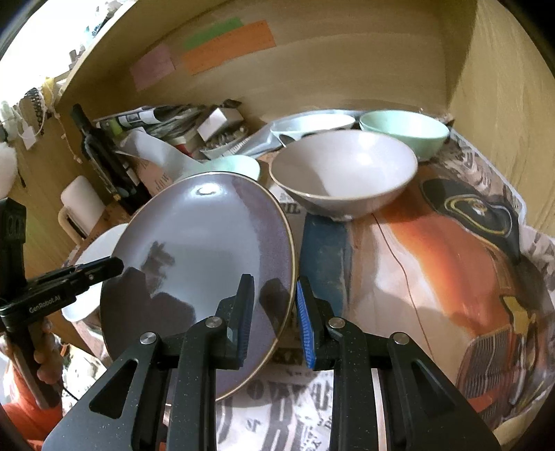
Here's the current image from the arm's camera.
[INFO] the grey bowl near x=343, y=173/the purple plate near x=201, y=263 farther from lens: grey bowl
[INFO] measured distance the grey bowl near x=343, y=173 to pixel x=141, y=289 (centimeters): 27.0
[INFO] pixel x=413, y=275 z distance from camera (centimeters): 13.7
[INFO] pixel x=240, y=383 depth (from camera) (centimeters): 9.1
[INFO] depth of pixel x=141, y=289 (centimeters): 17.3
[INFO] pixel x=196, y=155 range from camera (centimeters): 40.9
[INFO] camera-to-pixel x=176, y=227 distance (centimeters): 19.7
[INFO] depth of pixel x=134, y=97 (centimeters): 41.8
